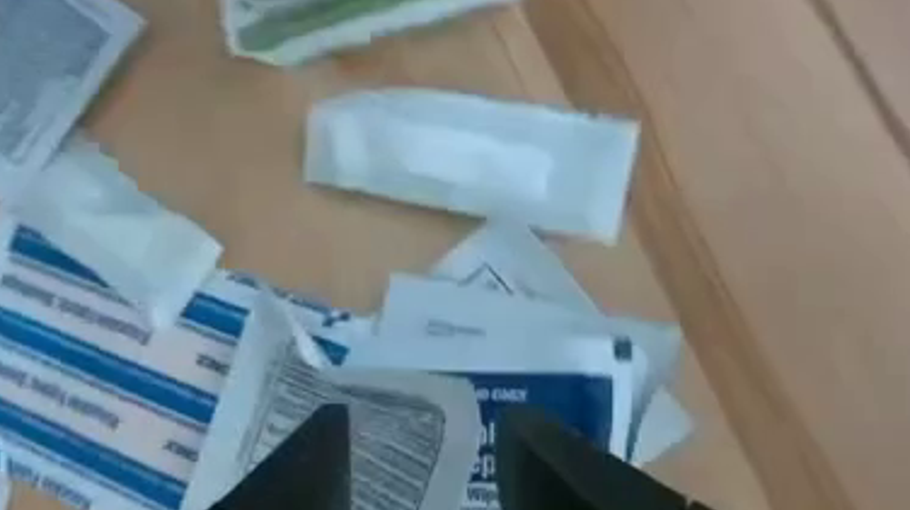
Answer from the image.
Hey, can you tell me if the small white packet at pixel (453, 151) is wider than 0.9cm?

yep

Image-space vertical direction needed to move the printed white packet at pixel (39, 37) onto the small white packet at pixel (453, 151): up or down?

down

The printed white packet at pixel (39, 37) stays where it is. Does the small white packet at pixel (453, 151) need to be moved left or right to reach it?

left

